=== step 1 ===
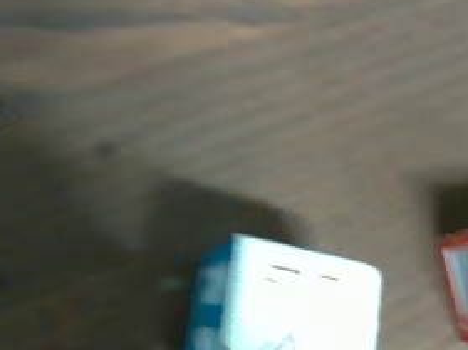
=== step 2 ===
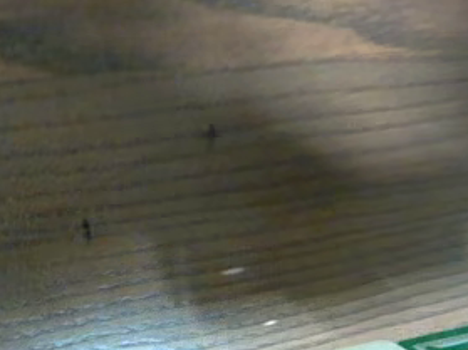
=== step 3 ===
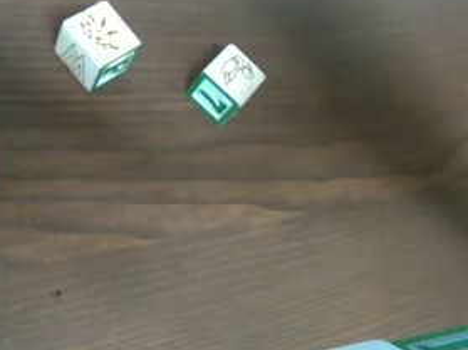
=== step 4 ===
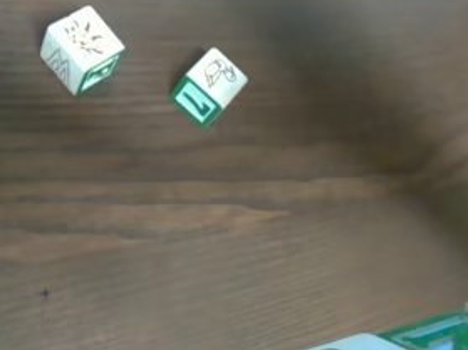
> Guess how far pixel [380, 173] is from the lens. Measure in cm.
~40.7 centimetres
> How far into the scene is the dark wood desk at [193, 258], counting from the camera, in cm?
~31.5 centimetres
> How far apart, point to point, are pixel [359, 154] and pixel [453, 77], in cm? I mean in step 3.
~14.0 centimetres
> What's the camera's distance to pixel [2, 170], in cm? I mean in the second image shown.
~12.2 centimetres
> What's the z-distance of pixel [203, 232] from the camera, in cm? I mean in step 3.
~31.3 centimetres
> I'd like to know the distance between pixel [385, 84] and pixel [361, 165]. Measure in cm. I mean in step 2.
~2.3 centimetres
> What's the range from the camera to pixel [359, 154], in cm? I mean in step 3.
~38.7 centimetres
